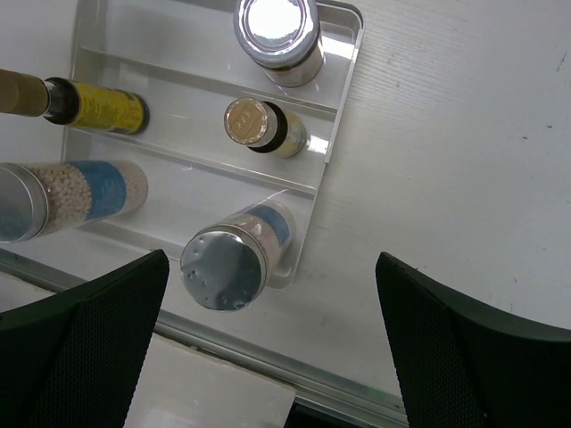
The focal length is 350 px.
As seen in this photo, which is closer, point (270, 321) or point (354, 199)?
point (354, 199)

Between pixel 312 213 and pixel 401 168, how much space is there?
99 millimetres

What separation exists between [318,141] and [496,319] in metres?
0.29

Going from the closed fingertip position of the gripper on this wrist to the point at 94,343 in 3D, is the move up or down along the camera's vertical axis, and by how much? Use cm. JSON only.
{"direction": "down", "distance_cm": 1.7}

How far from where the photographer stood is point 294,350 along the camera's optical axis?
397 mm

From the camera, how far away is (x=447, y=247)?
35.1 cm

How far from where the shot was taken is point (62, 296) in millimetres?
94

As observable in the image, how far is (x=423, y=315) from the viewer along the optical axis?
98 millimetres

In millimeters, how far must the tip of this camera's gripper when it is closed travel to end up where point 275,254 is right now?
115

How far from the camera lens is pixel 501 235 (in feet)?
1.12

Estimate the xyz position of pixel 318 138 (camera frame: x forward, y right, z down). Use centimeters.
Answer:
(35.0, 3.2, -8.1)

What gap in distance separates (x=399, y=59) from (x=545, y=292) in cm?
27.0

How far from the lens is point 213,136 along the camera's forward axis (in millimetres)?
366

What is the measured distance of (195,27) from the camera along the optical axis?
34.8 cm

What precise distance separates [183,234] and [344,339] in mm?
214

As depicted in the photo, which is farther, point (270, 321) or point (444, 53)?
point (270, 321)

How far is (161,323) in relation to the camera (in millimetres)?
423

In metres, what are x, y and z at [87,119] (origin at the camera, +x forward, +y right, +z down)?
(0.292, -0.167, -0.085)

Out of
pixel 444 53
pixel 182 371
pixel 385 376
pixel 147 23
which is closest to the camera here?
pixel 444 53

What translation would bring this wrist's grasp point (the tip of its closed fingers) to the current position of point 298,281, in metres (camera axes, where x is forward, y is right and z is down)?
(0.233, 0.020, 0.051)

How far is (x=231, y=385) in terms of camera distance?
412 mm

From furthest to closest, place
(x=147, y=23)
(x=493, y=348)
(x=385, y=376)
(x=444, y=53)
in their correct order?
(x=385, y=376) > (x=147, y=23) > (x=444, y=53) > (x=493, y=348)

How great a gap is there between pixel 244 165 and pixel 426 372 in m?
0.30

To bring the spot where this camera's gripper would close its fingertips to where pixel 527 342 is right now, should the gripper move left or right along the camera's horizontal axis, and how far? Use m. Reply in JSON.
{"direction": "right", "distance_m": 0.046}

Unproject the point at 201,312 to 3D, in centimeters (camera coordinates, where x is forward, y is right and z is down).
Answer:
(40.9, -9.9, 10.9)

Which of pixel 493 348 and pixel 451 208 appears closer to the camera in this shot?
pixel 493 348

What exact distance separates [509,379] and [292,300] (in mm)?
334
